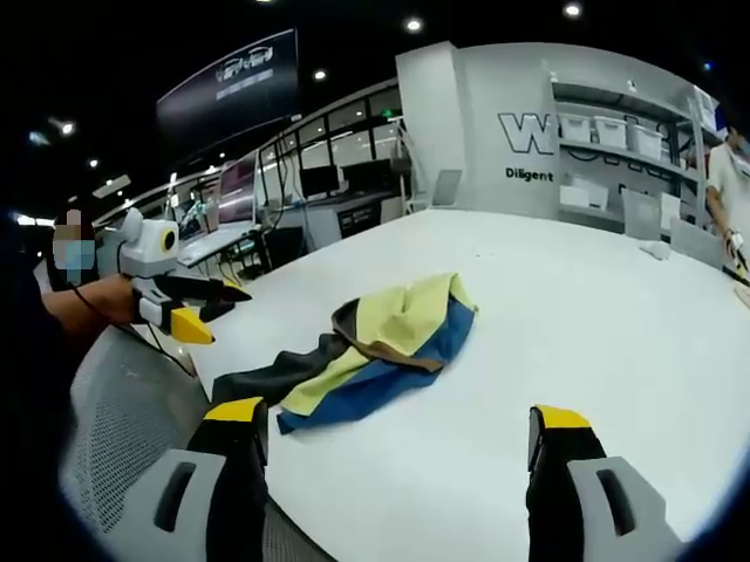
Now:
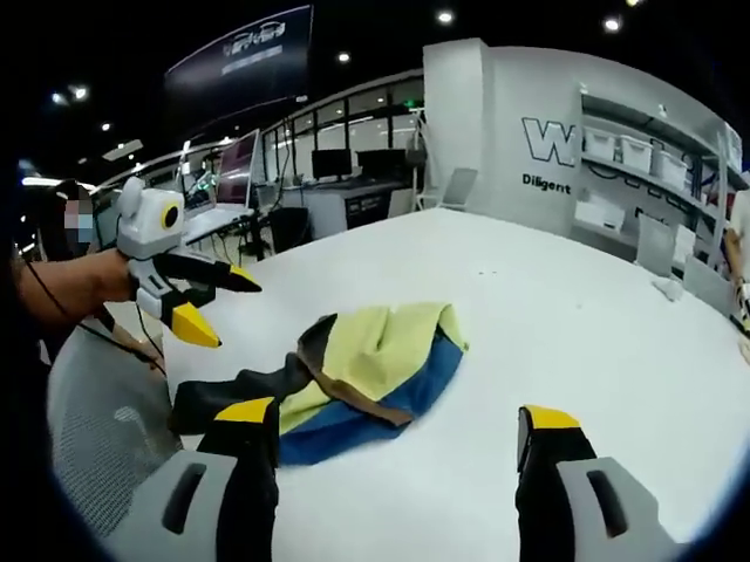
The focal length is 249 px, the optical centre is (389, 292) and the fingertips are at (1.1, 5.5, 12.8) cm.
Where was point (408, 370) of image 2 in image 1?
[432, 325]
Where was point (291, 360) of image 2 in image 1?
[324, 339]
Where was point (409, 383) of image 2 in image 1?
[435, 336]
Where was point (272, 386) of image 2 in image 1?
[309, 363]
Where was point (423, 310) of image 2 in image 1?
[435, 280]
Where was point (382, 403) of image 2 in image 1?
[414, 356]
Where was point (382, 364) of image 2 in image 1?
[409, 323]
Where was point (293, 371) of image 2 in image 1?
[328, 346]
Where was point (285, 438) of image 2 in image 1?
[335, 393]
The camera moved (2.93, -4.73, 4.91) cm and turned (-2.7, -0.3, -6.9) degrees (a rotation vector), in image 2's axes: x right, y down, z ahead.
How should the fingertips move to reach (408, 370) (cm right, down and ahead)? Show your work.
Same point in image 1: (432, 325)
Lens distortion: small
With the camera's turn undone = (432, 325) rotated by (2.7, 0.3, 6.9) degrees = (430, 318)
Shift in y = 318 - 370 = -52 px
Pixels from centre = 318 - 292 = 26 px
Depth = (focal length · move down - pixels from centre · move ahead) / shift = (249 · (-4.73) - 26 · 4.91) / (-52) = (-1177.77 - 127.66) / (-52) = -1305.43 / (-52) = 25.1 cm
Right of the camera ≈ 2.1 cm
Down from the camera ≈ 8.2 cm
Offset = (right, down, depth) - fingertips = (2.1, 8.2, 25.1) - (1.1, 5.5, 12.8) = (1.0, 2.7, 12.3) cm
Between the fingers? no
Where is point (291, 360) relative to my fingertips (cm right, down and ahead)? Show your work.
Same point in image 1: (324, 339)
Lens distortion: too large to triangulate
Estimated depth ≈ 28.2 cm
Right of the camera ≈ -12.1 cm
Down from the camera ≈ 8.3 cm
Offset = (right, down, depth) - fingertips = (-12.1, 8.3, 28.2) - (1.1, 5.5, 12.8) = (-13.2, 2.8, 15.4) cm
Between the fingers? no
